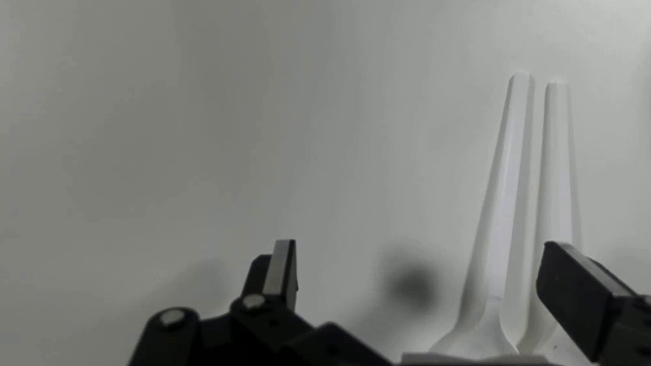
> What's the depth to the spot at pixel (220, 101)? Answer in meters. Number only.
0.182
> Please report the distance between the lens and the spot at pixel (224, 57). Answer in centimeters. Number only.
18.0
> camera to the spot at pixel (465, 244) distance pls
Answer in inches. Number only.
7.5
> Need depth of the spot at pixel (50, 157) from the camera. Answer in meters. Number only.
0.182
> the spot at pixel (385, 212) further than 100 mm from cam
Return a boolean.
True
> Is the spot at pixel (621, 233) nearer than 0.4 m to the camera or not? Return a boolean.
True
